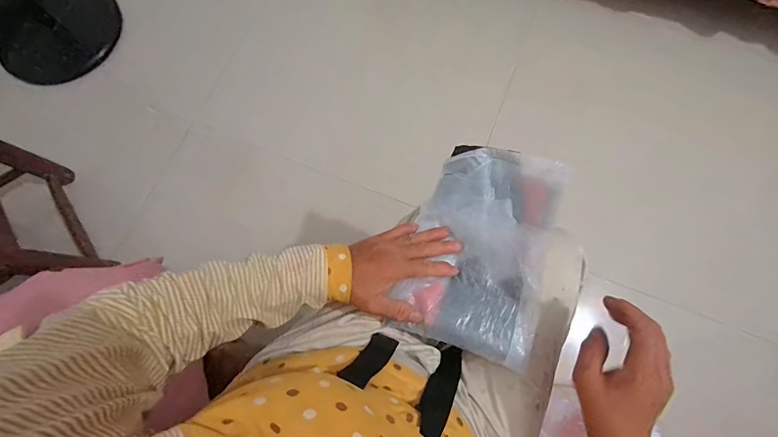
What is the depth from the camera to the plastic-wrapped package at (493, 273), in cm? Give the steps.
Edges: (496, 148), (457, 347)
True span across the view ≈ 24.0 cm
Span in pixels = √((496 − 457)² + (347 − 148)²) = 203 px
Focal length ≈ 370 px
Depth = focal length × true span / span in pixels = 370 × 24.0 / 203 = 43.7 cm
